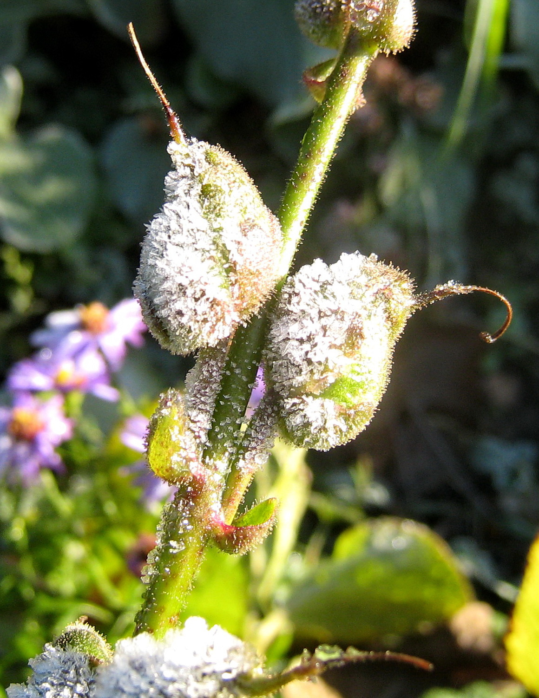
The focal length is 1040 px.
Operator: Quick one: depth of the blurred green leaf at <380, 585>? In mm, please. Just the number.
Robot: 161
